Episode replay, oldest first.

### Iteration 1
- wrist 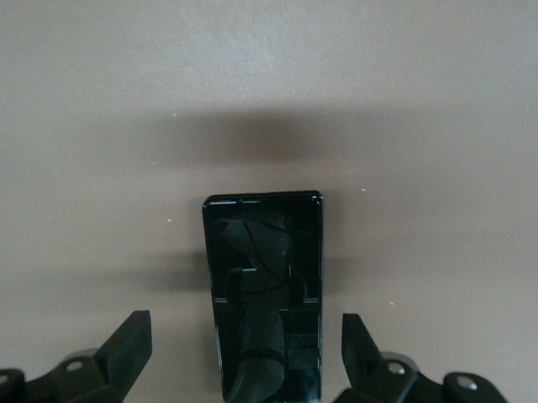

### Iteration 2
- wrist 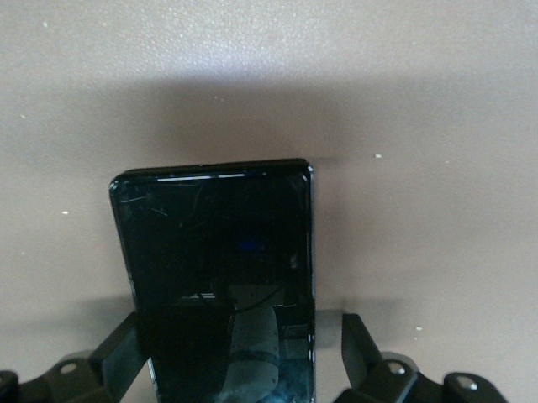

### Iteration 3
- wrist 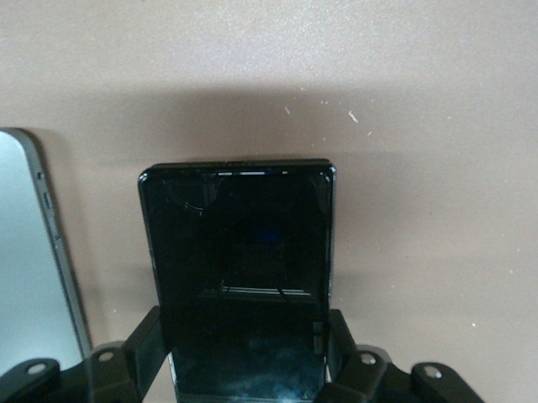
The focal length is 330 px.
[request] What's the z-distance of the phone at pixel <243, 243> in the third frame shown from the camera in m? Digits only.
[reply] 0.123
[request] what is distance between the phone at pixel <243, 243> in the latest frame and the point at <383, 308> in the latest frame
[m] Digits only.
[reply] 0.101
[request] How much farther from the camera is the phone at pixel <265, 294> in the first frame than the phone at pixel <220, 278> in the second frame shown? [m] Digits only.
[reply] 0.083
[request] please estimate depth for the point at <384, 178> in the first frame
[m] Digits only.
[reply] 0.197
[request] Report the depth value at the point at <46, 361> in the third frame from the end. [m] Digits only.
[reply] 0.234
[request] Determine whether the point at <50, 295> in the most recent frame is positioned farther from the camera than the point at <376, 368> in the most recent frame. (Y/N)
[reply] Y.
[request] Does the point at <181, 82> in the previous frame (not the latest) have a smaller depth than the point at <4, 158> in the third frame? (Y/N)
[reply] Y.
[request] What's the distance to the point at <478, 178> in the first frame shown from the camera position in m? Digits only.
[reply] 0.198
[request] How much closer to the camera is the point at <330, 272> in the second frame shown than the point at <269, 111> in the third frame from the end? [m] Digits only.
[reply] 0.046
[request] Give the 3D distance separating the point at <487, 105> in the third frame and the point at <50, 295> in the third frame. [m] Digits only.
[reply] 0.240
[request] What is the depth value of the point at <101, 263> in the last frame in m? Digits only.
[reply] 0.175
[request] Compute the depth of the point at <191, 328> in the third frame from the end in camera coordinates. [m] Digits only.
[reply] 0.228
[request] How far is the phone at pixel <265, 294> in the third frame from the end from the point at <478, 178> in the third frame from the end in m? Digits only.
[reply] 0.150
